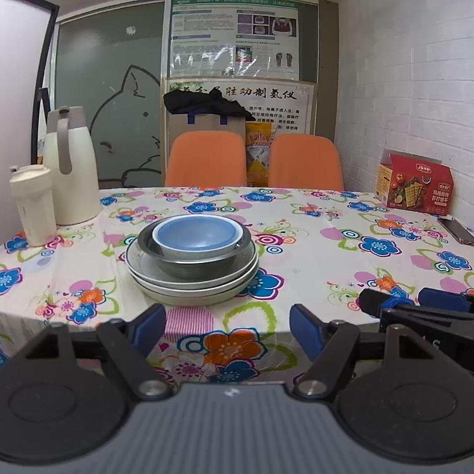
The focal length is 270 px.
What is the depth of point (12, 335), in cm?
26.1
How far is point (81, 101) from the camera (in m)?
1.432
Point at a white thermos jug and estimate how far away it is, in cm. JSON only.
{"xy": [68, 150], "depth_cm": 42.4}
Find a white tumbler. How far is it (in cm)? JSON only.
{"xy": [30, 183], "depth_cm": 36.5}
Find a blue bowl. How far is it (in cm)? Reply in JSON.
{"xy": [204, 236], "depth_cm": 37.4}
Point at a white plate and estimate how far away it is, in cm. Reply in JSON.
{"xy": [170, 292], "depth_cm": 28.9}
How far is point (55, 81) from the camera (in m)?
1.333
